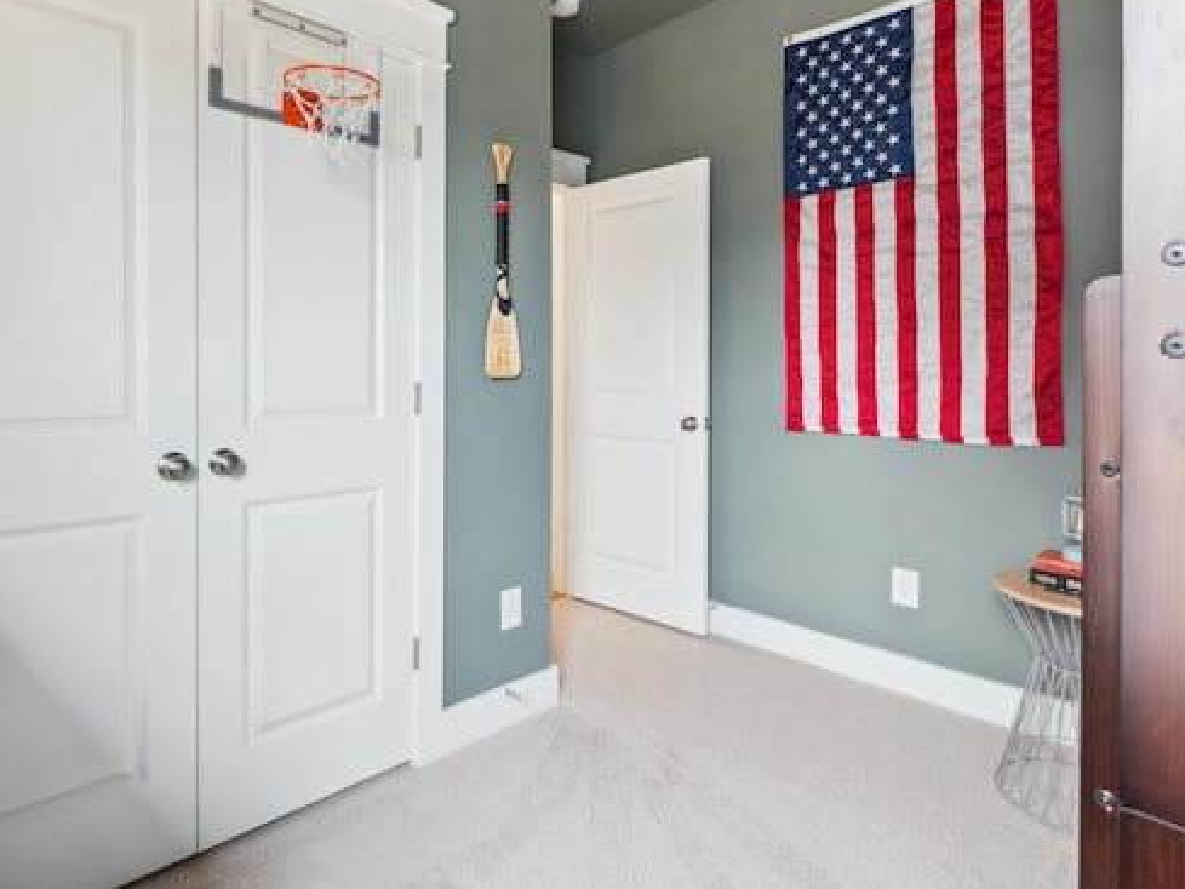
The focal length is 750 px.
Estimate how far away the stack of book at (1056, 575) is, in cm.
203.5
